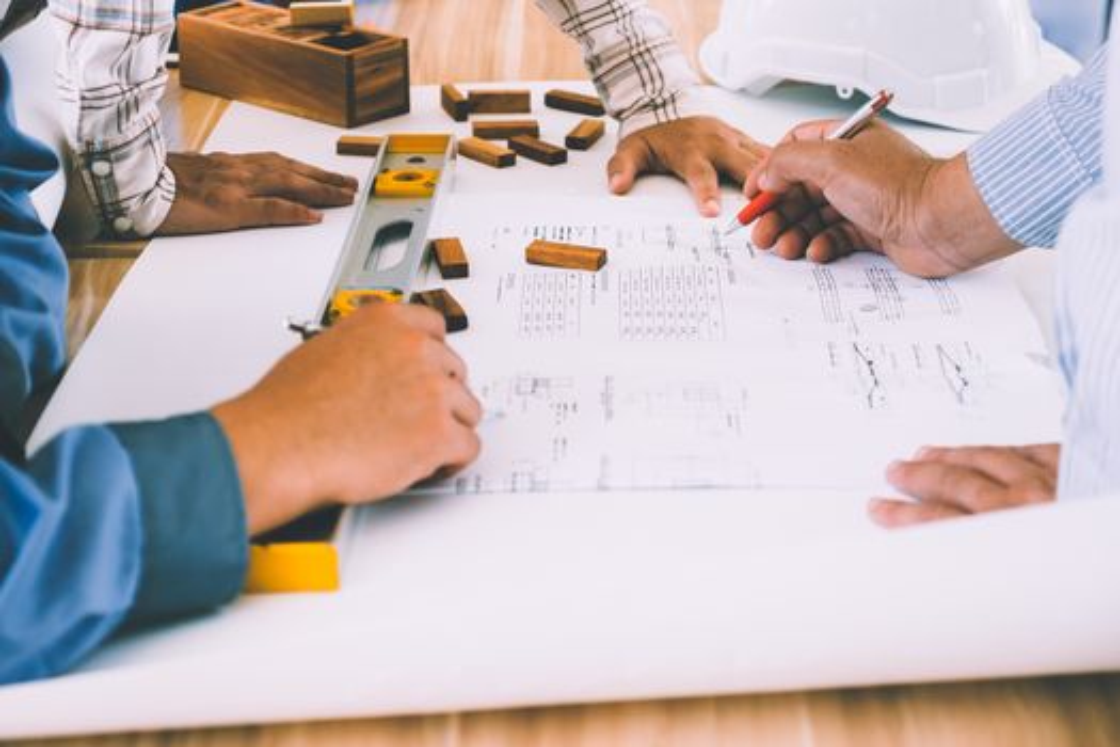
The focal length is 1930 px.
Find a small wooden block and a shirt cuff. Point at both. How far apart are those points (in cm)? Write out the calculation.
Small wooden block: at (566, 255), depth: about 121.0 cm
Shirt cuff: at (186, 515), depth: about 92.3 cm
Gap in the image plane: about 23.1 cm
Depth gap = 121.0 - 92.3 = 28.7 cm
Straight-line distance = sqrt(gap in the image plane^2 + depth gap^2) = sqrt(23.1^2 + 28.7^2) = 36.8 cm
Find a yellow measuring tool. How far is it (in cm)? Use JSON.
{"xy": [353, 289], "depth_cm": 116.5}
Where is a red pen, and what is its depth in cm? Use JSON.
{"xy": [837, 135], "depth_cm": 130.7}
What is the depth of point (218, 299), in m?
1.19
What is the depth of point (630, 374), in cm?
109.2
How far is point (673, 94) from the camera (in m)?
1.47
